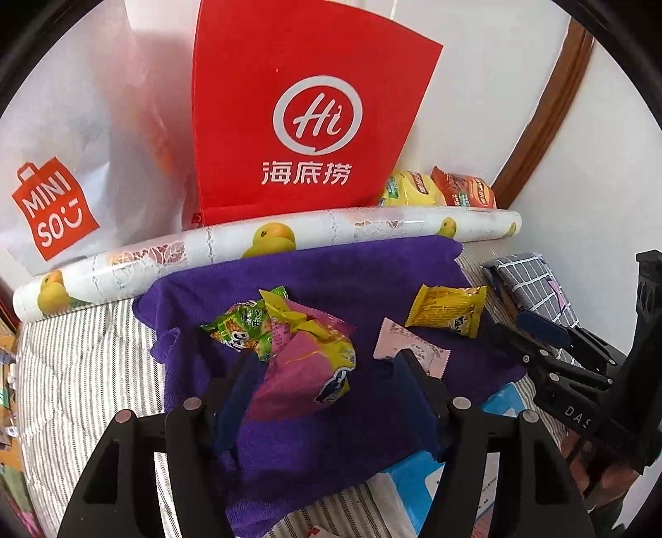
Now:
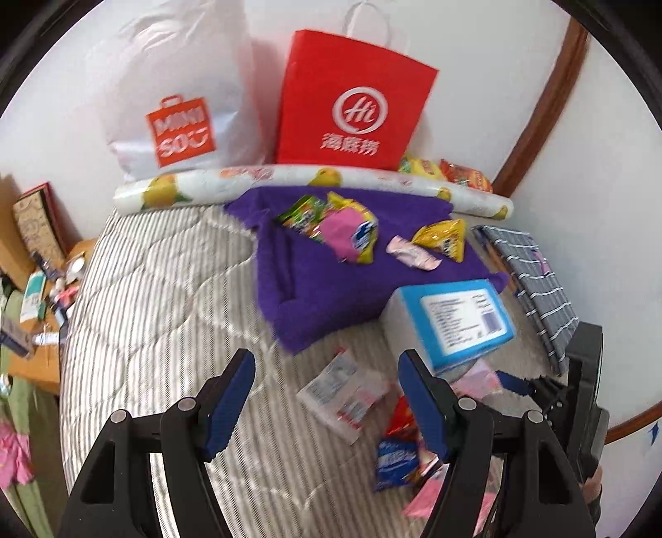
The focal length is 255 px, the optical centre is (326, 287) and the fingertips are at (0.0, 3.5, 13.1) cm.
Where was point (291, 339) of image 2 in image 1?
[245, 528]
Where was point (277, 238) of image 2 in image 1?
[197, 381]
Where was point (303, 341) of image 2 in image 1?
[262, 528]
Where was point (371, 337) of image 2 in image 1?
[355, 504]
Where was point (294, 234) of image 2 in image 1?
[229, 352]
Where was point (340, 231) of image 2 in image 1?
[297, 397]
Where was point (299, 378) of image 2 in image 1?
out of view
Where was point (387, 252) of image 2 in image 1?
[376, 358]
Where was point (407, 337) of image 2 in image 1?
[402, 526]
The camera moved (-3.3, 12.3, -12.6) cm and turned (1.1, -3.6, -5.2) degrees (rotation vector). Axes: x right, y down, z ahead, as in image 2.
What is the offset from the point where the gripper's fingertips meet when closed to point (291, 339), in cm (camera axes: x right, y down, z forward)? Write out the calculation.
Match in image 1: (245, 528)
Lens distortion: too large to triangulate
Depth ≈ 23.6 cm
Right of the camera = (x − centre x) × depth ÷ focal length = (291 − 326) × 23.6 ÷ 255 = -3.2 cm
Down from the camera = (y − centre y) × depth ÷ focal length = (339 − 287) × 23.6 ÷ 255 = 4.8 cm
Offset = (right, down, depth) − fingertips = (-3.2, 4.8, 23.6) − (0.0, 3.5, 13.1) = (-3.2, 1.3, 10.5) cm
Between the fingers? no
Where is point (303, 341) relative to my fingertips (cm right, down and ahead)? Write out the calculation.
Match in image 1: (262, 528)
Lens distortion: too large to triangulate
Depth ≈ 24.3 cm
Right of the camera = (x − centre x) × depth ÷ focal length = (303 − 326) × 24.3 ÷ 255 = -2.2 cm
Down from the camera = (y − centre y) × depth ÷ focal length = (341 − 287) × 24.3 ÷ 255 = 5.1 cm
Offset = (right, down, depth) − fingertips = (-2.2, 5.1, 24.3) − (0.0, 3.5, 13.1) = (-2.2, 1.6, 11.2) cm
Between the fingers? no
